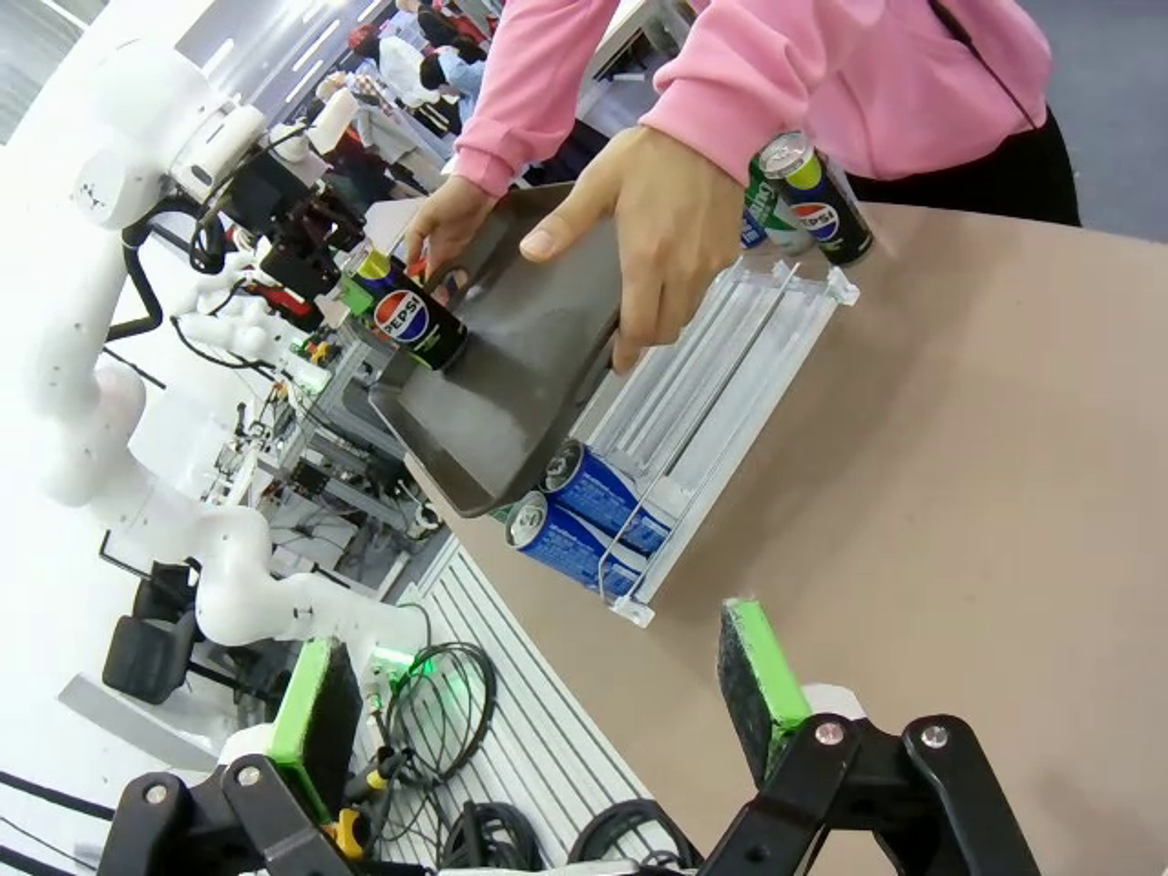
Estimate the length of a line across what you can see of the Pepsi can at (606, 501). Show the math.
True size ≈ 4.8 cm
Endpoints: (590, 523), (624, 479)
Size in pixels = √((624 − 590)² + (523 − 479)²) = 56 px
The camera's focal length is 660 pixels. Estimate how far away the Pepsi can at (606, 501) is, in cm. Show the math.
Depth = focal length × true size ÷ size in pixels = 660 × 4.8 ÷ 56 = 56.6 cm
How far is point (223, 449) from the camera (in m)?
2.580
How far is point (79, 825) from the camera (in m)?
1.818
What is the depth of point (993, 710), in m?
0.339
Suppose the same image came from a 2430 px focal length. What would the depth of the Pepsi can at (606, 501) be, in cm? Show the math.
Depth = focal length × true size ÷ size in pixels = 2430 × 4.8 ÷ 56 = 208.3 cm
